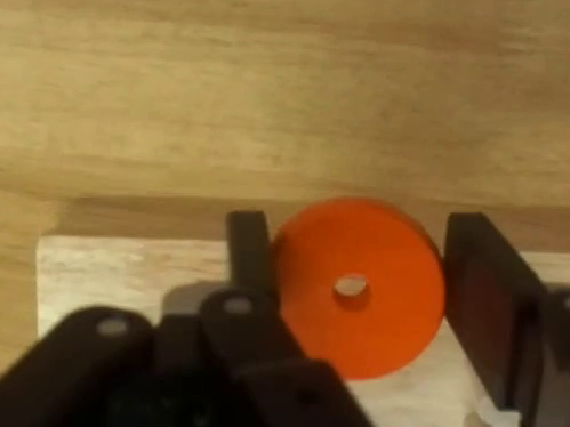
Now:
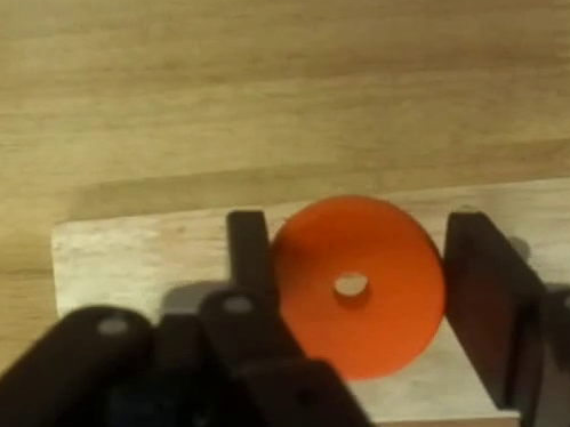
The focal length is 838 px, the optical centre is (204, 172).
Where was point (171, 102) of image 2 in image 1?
[111, 31]
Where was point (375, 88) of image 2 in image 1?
[313, 49]
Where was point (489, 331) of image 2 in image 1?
on the gripper
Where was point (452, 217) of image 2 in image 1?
on the gripper
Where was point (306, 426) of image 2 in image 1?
on the gripper
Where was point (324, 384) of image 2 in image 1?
on the gripper
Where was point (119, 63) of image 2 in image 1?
out of view
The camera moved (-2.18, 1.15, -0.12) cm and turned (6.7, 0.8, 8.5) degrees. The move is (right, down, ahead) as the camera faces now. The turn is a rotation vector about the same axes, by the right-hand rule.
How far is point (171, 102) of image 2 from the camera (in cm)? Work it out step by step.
Same point in image 1: (111, 31)
Lens distortion: small
Without the rotation = (111, 31) rotated by (-6.7, -0.8, -8.5) degrees = (88, 146)
Parallax in x = 88 − 171 = -83 px
Pixels from centre = 88 − 204 = -116 px
Depth = (focal length × move right − pixels from centre × move ahead) / parallax = (838 × (-2.18) − (-116) × (-0.12)) / (-83) = (-1826.84 − 13.92) / (-83) = -1840.76 / (-83) = 22.2 cm
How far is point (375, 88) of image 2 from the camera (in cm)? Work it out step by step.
Same point in image 1: (313, 49)
Lens distortion: small
Without the rotation = (313, 49) rotated by (-6.7, -0.8, -8.5) degrees = (288, 134)
Parallax in x = 288 − 375 = -87 px
Pixels from centre = 288 − 204 = 84 px
Depth = (focal length × move right − pixels from centre × move ahead) / parallax = (838 × (-2.18) − 84 × (-0.12)) / (-87) = (-1826.84 − (-10.08)) / (-87) = -1816.76 / (-87) = 20.9 cm
